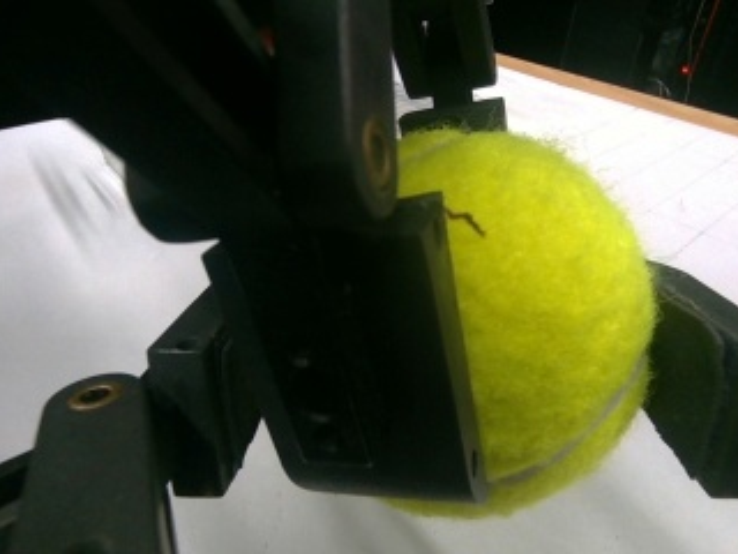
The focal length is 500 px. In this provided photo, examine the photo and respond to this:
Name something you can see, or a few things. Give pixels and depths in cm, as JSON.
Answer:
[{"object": "ball", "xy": [531, 312], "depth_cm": 5.2}]

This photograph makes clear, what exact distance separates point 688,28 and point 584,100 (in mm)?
1522

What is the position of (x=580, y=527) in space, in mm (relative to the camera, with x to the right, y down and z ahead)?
(61, 72, 139)

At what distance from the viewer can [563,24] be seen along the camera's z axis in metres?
1.249

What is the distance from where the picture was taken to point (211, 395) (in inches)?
2.72

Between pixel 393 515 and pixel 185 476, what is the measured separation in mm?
91

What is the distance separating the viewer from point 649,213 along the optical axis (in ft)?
0.881

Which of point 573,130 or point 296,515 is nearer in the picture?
point 296,515

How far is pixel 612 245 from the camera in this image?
0.191ft

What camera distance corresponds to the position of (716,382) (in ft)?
0.209

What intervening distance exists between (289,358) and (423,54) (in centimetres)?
6.5

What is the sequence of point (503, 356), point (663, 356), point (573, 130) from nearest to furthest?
point (503, 356) < point (663, 356) < point (573, 130)

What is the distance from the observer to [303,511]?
148mm

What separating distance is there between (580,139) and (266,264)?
1.160 ft

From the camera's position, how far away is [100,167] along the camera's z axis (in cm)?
32.7

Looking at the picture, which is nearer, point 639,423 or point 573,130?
point 639,423

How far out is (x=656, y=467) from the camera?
0.497 feet

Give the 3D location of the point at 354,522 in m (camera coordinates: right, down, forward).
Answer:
(-0.004, 0.071, 0.144)
